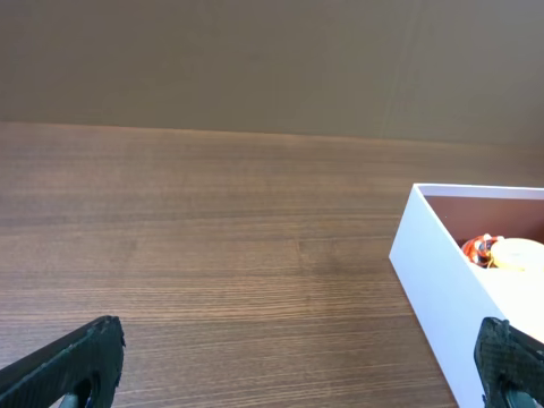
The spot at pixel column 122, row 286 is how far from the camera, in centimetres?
Around 33.1cm.
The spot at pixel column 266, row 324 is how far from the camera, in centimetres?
Around 30.5cm.
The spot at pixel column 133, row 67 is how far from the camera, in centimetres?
Around 55.9cm.
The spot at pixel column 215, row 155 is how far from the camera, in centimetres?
Around 54.9cm.
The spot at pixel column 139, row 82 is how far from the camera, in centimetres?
Around 57.1cm.
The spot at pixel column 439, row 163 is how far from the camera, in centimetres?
Around 58.3cm.
